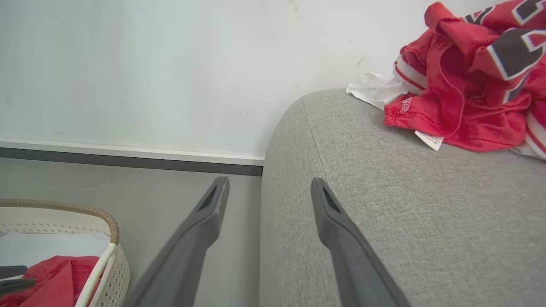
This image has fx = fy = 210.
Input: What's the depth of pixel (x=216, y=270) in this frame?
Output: 42.1 cm from the camera.
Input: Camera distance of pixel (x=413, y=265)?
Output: Maybe 11.9 cm.
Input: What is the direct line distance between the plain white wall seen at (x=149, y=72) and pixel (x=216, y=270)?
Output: The distance is about 43.0 cm.
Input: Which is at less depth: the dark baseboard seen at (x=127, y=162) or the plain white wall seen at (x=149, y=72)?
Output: The plain white wall is closer.
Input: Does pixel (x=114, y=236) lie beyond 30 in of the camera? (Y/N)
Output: N
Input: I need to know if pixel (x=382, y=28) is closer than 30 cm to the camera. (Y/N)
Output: N
